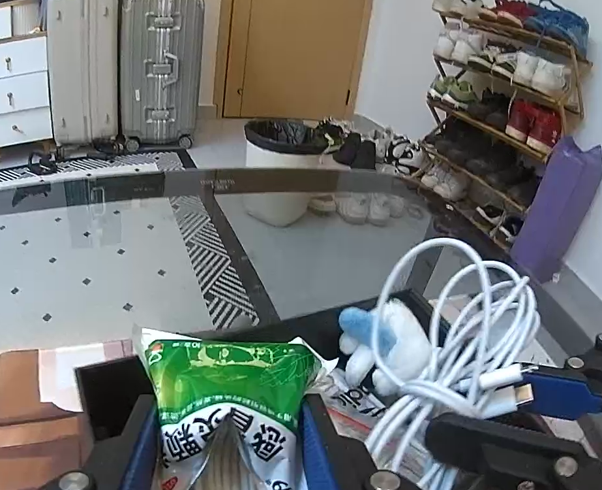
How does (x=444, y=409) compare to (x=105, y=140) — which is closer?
(x=444, y=409)

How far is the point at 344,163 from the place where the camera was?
1932 mm

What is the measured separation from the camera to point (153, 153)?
168.1cm

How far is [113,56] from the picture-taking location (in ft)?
4.648

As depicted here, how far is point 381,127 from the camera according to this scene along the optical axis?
2427mm

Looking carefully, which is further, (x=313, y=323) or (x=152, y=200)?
(x=152, y=200)

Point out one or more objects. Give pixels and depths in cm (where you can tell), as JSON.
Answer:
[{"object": "glass table", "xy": [77, 273]}, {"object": "black tray", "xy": [117, 391], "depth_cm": 13.6}, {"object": "brown box", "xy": [25, 430], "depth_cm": 16.2}]

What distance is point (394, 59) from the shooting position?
7.345ft

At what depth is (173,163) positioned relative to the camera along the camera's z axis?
1.605 metres

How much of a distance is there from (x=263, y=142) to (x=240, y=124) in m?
1.222

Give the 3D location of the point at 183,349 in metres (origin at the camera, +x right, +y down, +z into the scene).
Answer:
(-0.036, 0.032, 0.116)

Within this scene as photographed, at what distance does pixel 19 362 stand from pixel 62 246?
0.149 m

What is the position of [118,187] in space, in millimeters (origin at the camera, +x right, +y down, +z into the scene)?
(-212, -73, 437)

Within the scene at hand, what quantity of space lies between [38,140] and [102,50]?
0.494m

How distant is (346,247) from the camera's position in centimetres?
41.3

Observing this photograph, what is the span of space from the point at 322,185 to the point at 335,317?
0.366 metres

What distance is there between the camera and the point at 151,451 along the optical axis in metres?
0.086
